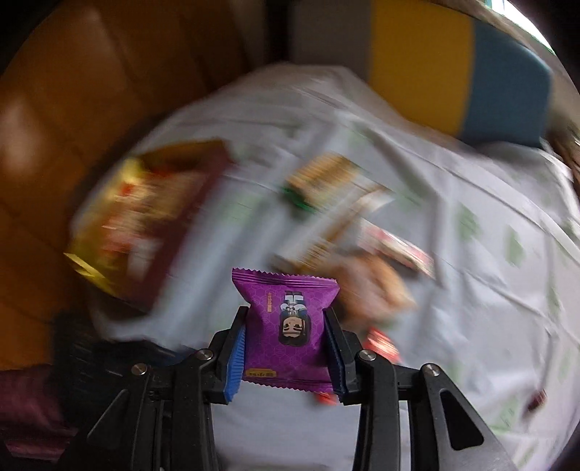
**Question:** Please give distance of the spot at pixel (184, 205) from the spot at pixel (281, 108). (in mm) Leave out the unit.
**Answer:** 348

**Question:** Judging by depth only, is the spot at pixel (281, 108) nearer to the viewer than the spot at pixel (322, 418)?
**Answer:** no

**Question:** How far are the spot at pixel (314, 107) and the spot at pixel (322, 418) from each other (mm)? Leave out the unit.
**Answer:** 564

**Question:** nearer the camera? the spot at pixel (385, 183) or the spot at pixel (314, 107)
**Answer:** spot at pixel (385, 183)

